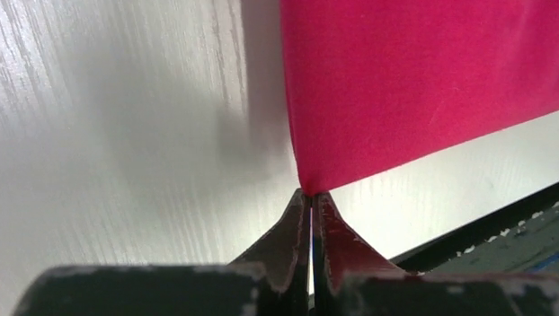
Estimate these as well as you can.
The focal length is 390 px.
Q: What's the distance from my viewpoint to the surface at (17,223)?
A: Around 13.1 cm
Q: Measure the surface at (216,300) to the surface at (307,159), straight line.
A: Around 10.6 cm
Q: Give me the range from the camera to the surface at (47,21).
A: Around 11.1 cm
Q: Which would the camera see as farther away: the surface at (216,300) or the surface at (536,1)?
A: The surface at (536,1)
